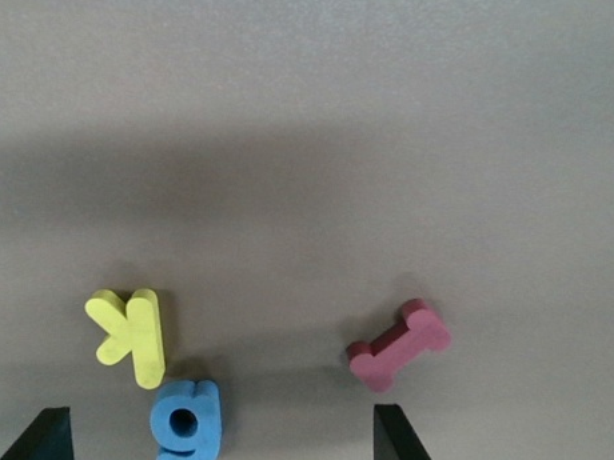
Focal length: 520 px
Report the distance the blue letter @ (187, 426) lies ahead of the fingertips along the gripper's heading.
The blue letter @ (187, 426) is 1.5 centimeters ahead.
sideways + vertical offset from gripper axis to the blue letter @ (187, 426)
1.3 centimeters to the left and 1.1 centimeters down in the gripper frame.
